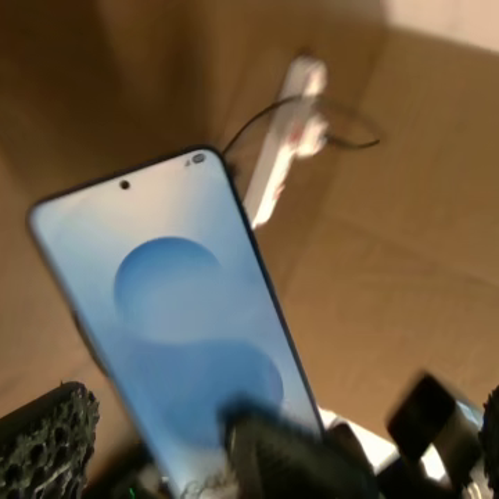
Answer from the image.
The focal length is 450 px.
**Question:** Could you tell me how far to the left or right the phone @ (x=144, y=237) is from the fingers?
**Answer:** left 5.6 cm

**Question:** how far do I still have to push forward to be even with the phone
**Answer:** about 8.5 cm

